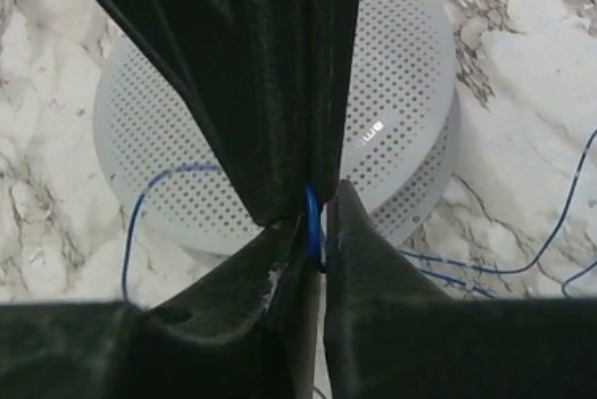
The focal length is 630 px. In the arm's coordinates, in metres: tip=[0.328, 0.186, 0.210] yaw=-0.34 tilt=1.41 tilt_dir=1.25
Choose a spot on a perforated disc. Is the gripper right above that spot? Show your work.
Perforated disc: pixel (399, 148)
Going straight down, the gripper lands at: (325, 194)
Error right in the picture ≈ 0.009 m
Error up in the picture ≈ 0.077 m
Picture right, in the arm's axes = (cos(yaw), sin(yaw)) = (cos(-0.34), sin(-0.34)) = (0.943, -0.333)
Picture up, in the arm's axes = (-sin(yaw), cos(yaw)) = (0.333, 0.943)
Move = error right × picture right + error up × picture up = 0.009 × (0.943, -0.333) + 0.077 × (0.333, 0.943) = (0.034, 0.070) m
New position = tip + move = (0.328, 0.186) + (0.034, 0.070) = (0.362, 0.256) m
Distance to move = √(0.034² + 0.070²) = 0.078 m
Lined up (within 0.02 m)? 0.078 ≥ 0.02, so no
